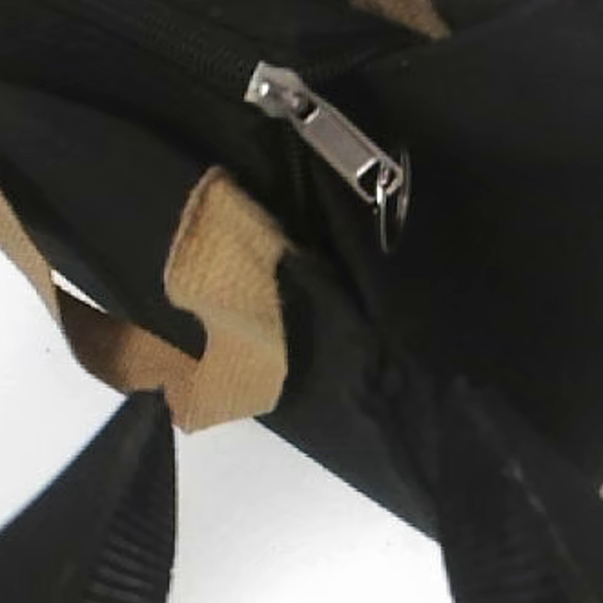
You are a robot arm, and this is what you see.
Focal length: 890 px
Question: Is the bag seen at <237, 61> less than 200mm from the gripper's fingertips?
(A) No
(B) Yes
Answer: (B)

